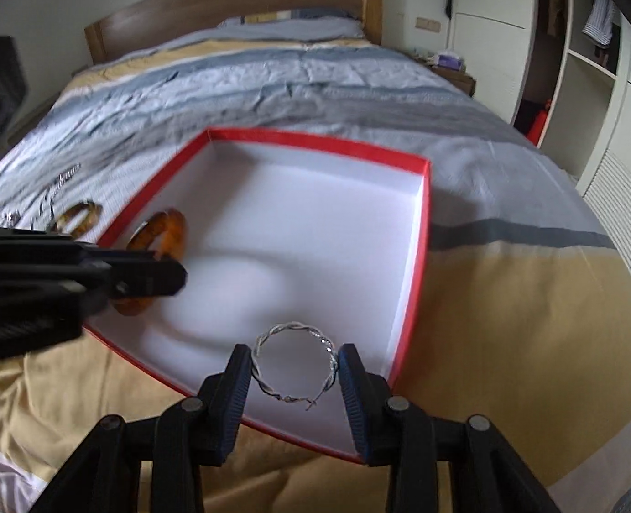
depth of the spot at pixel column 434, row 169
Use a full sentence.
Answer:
The z-distance from the camera to the spot at pixel column 434, row 169 is 25.6 cm.
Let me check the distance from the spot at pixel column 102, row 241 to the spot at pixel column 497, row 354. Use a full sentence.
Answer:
The spot at pixel column 102, row 241 and the spot at pixel column 497, row 354 are 27.0 cm apart.
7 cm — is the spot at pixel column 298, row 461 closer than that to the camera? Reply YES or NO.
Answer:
NO.
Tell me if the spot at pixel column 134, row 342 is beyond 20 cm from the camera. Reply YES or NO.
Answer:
NO.
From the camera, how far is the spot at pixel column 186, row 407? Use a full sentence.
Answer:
Along the camera's viewing axis, the spot at pixel column 186, row 407 is 6.8 cm out.
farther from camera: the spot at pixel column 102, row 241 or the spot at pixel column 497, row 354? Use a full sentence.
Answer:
For the spot at pixel column 102, row 241 versus the spot at pixel column 497, row 354, the deeper object is the spot at pixel column 102, row 241.
